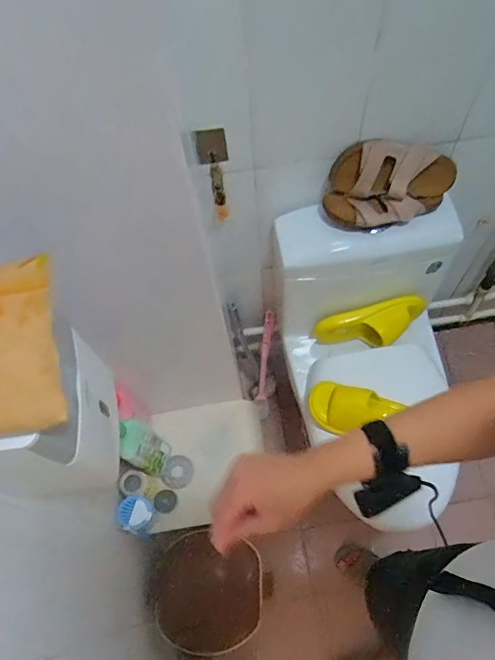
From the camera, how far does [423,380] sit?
3.655ft

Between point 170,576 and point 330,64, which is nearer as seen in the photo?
point 330,64

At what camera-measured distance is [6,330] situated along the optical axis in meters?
0.435

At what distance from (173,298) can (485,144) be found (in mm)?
722

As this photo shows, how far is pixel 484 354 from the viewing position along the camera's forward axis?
5.122 ft

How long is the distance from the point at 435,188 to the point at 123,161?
1.971 ft

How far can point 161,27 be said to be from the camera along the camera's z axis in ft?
2.459

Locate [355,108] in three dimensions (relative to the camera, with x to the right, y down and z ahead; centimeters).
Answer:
(19.7, -38.0, 90.2)

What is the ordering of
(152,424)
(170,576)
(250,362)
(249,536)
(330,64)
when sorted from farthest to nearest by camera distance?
(250,362) > (152,424) > (170,576) > (330,64) > (249,536)

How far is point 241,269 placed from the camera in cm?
116.8

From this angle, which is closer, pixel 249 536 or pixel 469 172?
pixel 249 536

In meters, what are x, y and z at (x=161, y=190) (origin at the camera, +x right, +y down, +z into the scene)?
(-0.163, -0.254, 0.970)

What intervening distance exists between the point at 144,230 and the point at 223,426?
19.51 inches

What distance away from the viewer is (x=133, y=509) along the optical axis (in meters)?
0.903

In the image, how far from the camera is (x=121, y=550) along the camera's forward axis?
3.043 feet

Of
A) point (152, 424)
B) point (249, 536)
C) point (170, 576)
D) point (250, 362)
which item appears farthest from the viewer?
point (250, 362)

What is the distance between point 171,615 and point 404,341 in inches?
33.53

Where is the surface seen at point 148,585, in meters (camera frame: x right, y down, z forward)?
(-0.226, 0.573, 0.928)

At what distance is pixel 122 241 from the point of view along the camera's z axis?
40.53 inches

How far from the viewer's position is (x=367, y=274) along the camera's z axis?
3.376 feet

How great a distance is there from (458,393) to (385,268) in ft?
2.059

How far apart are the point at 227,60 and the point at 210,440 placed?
781 millimetres
